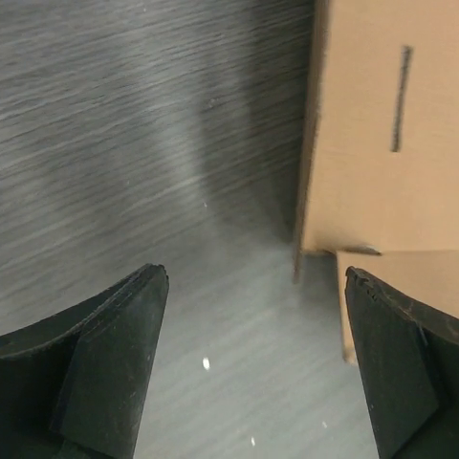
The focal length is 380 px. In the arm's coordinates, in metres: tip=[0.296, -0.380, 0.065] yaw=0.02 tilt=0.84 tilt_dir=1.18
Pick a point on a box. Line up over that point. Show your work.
Box: pixel (436, 163)
Going straight down, the gripper lands at: (220, 257)
Offset right in the picture ≈ 0.141 m
Offset up in the picture ≈ 0.049 m
Picture right, in the arm's axes = (cos(yaw), sin(yaw)) = (cos(0.02), sin(0.02)) = (1.000, 0.020)
Picture up, in the arm's axes = (-sin(yaw), cos(yaw)) = (-0.020, 1.000)
Move = offset right × picture right + offset up × picture up = 0.141 × (1.000, 0.020) + 0.049 × (-0.020, 1.000) = (0.140, 0.052) m
New position = tip + move = (0.296, -0.380) + (0.140, 0.052) = (0.436, -0.328) m
Length of the move = √(0.140² + 0.052²) = 0.149 m
Lined up already (within 0.02 m)? 0.149 ≥ 0.02, so no
